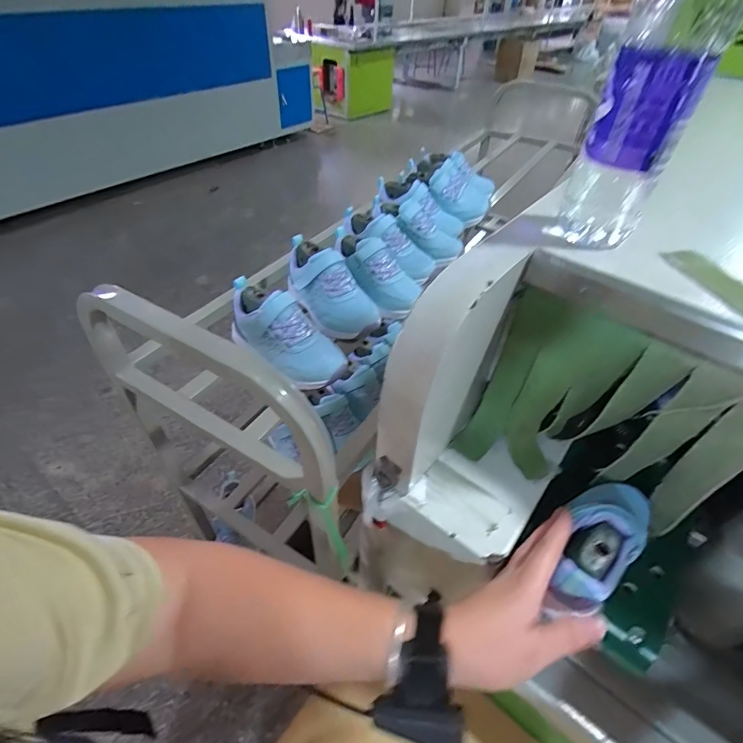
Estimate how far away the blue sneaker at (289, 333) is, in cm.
45.6
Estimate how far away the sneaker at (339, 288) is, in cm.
52.7
